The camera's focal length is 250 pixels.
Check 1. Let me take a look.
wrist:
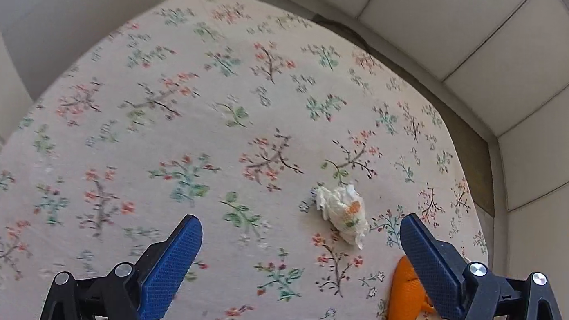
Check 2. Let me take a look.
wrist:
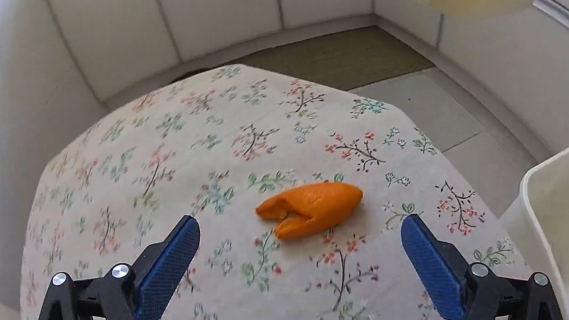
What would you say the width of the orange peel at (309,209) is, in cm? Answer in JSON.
{"result_cm": 3.9}

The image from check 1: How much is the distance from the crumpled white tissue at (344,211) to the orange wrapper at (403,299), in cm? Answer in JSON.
{"result_cm": 10.3}

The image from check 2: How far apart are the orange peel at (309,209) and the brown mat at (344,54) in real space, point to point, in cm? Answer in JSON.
{"result_cm": 78.4}

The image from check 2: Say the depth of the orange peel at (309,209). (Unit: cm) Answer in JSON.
{"result_cm": 18.3}

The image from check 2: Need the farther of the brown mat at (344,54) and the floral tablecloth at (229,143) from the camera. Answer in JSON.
{"result": "brown mat"}

